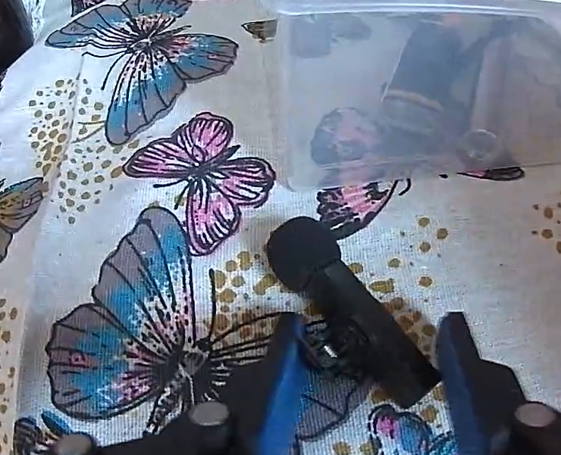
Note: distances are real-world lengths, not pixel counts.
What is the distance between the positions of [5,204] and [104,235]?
0.163 feet

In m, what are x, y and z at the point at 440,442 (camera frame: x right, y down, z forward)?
(0.040, 0.059, 0.110)

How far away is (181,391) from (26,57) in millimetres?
172

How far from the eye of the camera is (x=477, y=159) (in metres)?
0.152

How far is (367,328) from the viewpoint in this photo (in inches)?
4.67

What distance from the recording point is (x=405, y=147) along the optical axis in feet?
0.468

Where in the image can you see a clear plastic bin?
(525, 17)

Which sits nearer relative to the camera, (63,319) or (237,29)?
(63,319)

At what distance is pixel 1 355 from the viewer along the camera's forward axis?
12.0 cm

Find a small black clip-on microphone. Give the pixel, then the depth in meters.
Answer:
[351,308], 0.122 meters

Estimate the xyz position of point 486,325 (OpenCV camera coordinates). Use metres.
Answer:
(0.060, 0.030, 0.127)

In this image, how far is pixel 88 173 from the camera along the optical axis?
161 millimetres

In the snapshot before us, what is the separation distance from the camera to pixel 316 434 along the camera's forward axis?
0.373 feet

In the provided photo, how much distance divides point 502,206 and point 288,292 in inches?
3.17

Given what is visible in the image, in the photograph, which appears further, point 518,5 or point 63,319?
point 63,319

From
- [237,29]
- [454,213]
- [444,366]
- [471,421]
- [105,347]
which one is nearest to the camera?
[471,421]

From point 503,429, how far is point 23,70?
0.229 m

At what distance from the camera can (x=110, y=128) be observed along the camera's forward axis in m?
0.174

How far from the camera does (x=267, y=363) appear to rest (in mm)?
101
